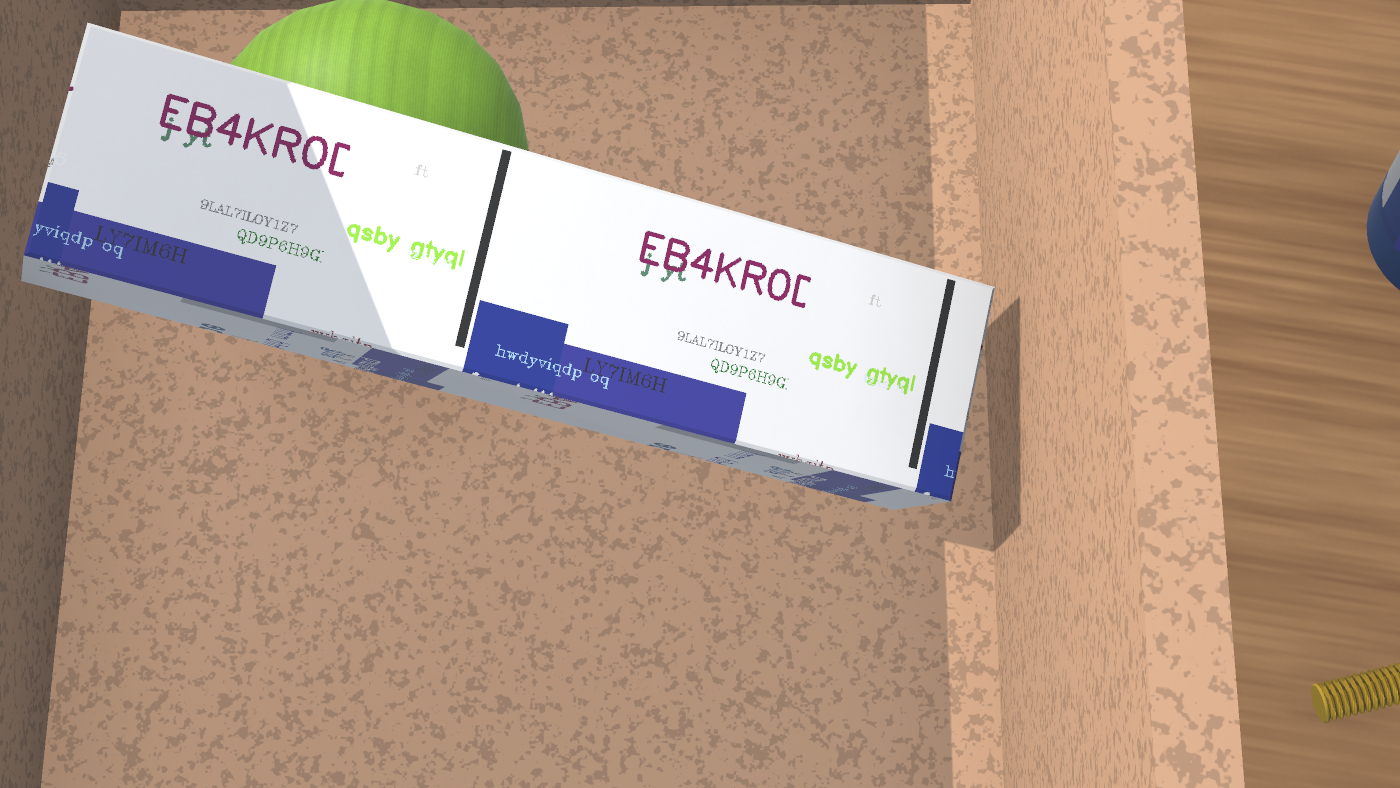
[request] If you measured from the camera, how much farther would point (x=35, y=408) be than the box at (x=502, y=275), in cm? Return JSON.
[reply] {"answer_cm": 7.9}
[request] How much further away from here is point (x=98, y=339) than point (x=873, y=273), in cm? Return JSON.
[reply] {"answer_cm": 10.0}
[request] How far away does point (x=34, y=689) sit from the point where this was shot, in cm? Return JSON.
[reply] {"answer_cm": 57.7}
